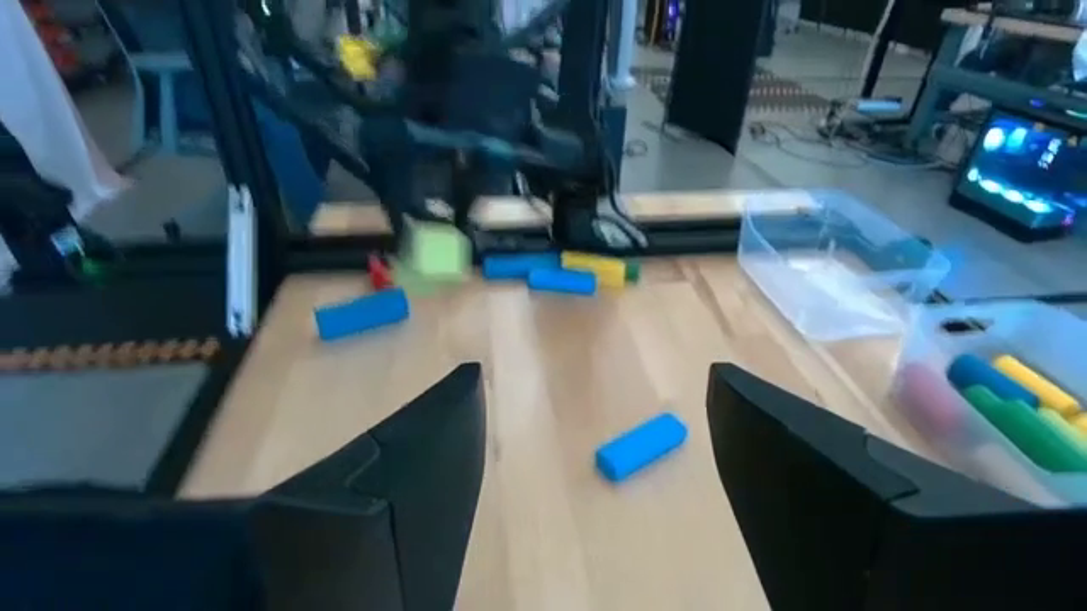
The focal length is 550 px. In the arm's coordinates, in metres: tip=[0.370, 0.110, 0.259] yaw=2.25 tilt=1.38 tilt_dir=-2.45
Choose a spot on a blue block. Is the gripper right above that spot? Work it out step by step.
Blue block: pixel (642, 443)
Spot straight below the gripper: below the picture
Gap right in the picture ~ 0.062 m
Gap up in the picture ~ 0.222 m
Picture right, in the arm's axes = (cos(yaw), sin(yaw)) = (cos(2.25), sin(2.25)) = (-0.628, 0.778)
Picture up, in the arm's axes = (-sin(yaw), cos(yaw)) = (-0.778, -0.628)
Move = gap right * picture right + gap up * picture up = 0.062 * (-0.628, 0.778) + 0.222 * (-0.778, -0.628) = (-0.212, -0.091) m
Target = tip + move = (0.370, 0.110) + (-0.212, -0.091) = (0.158, 0.019) m
Length of the move = sqrt((-0.212)**2 + (-0.091)**2) = 0.231 m
Lined up (within 0.02 m)? 0.231 >= 0.02, so no
